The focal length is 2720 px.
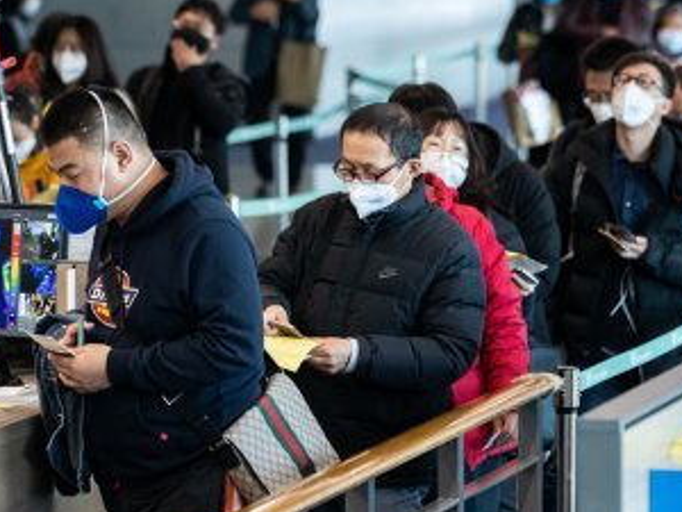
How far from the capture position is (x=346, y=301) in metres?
6.01

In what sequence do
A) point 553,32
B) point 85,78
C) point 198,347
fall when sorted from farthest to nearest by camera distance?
1. point 553,32
2. point 85,78
3. point 198,347

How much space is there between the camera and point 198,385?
18.0 ft

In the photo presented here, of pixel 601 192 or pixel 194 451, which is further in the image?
pixel 601 192

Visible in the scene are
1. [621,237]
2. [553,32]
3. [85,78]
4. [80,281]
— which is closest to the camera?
[80,281]

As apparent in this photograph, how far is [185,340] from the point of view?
5.45m

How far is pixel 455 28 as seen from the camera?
72.8ft

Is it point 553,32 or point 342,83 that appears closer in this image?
point 553,32

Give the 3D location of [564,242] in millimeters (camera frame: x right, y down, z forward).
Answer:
(700, -43, 8539)

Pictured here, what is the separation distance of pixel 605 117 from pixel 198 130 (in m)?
2.62

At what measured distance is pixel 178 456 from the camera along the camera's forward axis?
558cm

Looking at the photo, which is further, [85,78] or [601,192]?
[85,78]

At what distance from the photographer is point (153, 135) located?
11.0 meters

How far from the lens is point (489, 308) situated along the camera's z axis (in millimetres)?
6275

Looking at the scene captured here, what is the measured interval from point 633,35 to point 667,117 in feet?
21.5

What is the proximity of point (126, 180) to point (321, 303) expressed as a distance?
0.70 m

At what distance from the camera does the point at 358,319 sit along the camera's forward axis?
5.98 metres

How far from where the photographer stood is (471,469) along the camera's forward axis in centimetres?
644

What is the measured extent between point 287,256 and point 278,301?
14cm

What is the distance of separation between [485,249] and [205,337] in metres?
1.10

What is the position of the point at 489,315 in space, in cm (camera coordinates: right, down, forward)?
(34, 14, 627)

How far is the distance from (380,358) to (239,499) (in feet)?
1.48

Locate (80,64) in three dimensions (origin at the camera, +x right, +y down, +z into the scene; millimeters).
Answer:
(-988, -725, 10298)
